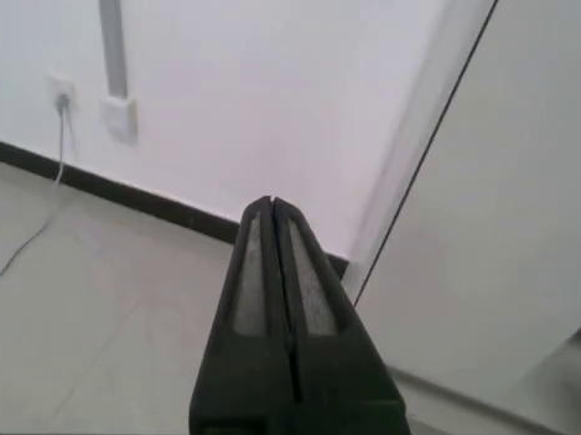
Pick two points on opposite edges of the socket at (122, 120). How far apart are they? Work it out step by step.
True span ≈ 6.1 cm
Endpoints: (104, 120), (135, 120)
Apparent span = 135 - 104 = 31 px
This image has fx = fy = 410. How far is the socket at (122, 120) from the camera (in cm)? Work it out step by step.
Depth = focal length × true span / apparent span = 410 × 6.1 / 31 = 80.7 cm
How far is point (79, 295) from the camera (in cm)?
76.1
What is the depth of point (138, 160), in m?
0.834
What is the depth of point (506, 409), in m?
0.547
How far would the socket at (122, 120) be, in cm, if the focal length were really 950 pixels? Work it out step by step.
Depth = focal length × true span / apparent span = 950 × 6.1 / 31 = 186.9 cm
